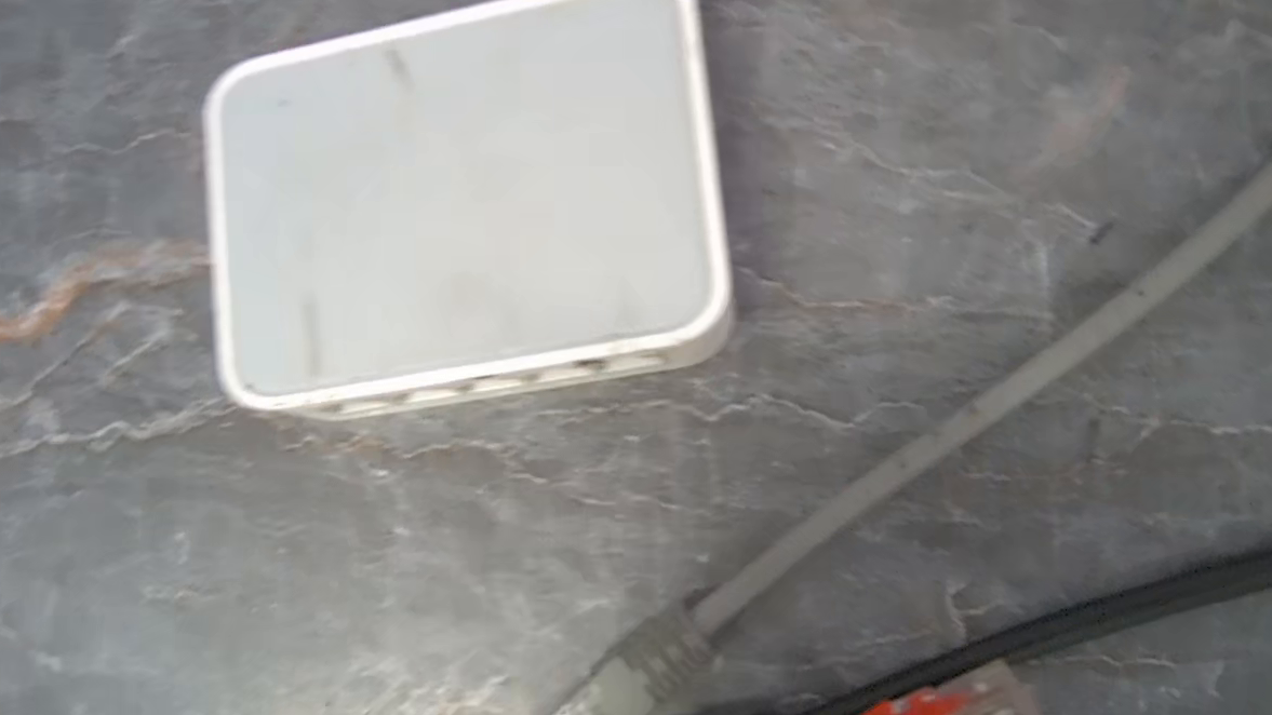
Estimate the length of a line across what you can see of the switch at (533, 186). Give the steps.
Actual span: about 10.5 cm
Edges: (208, 239), (716, 157)
Apparent span = sqrt((716 - 208)^2 + (239 - 157)^2) = 515 px
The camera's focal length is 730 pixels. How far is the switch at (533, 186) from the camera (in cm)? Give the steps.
Distance = focal length * actual span / apparent span = 730 * 10.5 / 515 = 14.9 cm
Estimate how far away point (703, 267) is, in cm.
13.4
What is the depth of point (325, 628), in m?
0.16
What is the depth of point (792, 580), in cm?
14.9
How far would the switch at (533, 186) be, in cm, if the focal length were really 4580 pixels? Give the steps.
Distance = focal length * actual span / apparent span = 4580 * 10.5 / 515 = 93.4 cm
